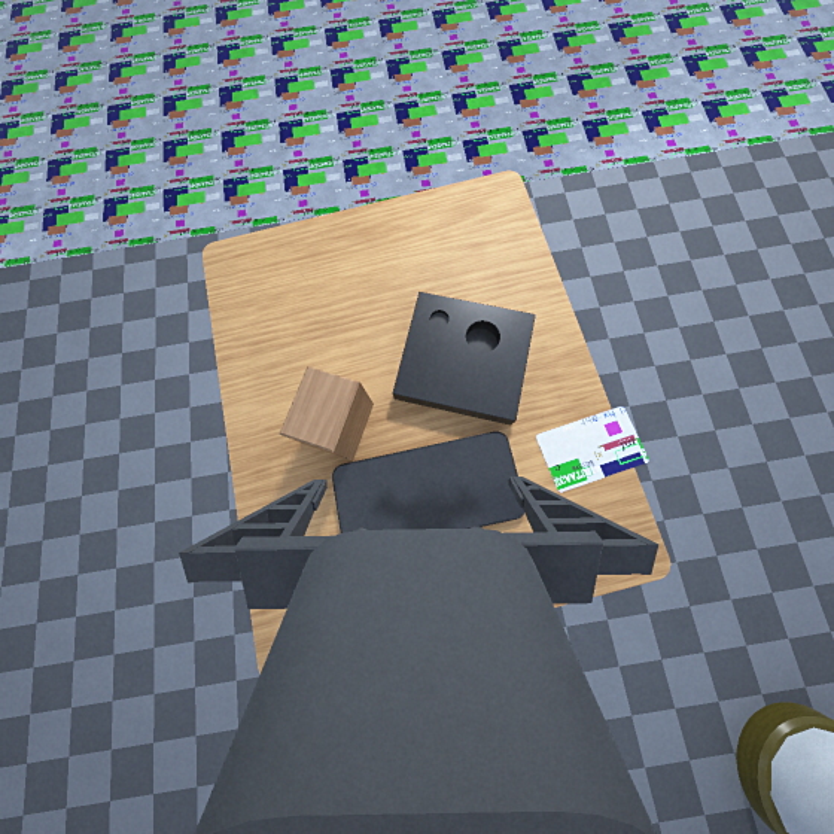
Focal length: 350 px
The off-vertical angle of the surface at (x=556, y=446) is 90 deg.
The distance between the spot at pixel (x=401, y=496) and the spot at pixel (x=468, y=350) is 143mm.
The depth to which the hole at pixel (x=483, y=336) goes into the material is 15mm.
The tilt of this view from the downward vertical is 12 deg.
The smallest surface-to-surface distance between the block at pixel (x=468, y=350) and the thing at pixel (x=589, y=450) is 25mm.
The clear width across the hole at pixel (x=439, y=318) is 18mm.
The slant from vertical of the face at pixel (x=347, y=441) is 0 deg.
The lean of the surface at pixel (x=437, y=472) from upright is 90 deg.
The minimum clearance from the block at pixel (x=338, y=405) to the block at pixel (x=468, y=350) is 20mm.
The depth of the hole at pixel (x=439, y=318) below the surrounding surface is 5mm.
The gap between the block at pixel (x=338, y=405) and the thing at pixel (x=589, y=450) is 153mm.
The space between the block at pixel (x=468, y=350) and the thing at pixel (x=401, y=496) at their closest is 10mm.
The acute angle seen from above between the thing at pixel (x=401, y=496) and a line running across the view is 12 deg.
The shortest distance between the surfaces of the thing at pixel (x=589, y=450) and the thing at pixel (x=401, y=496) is 27mm.
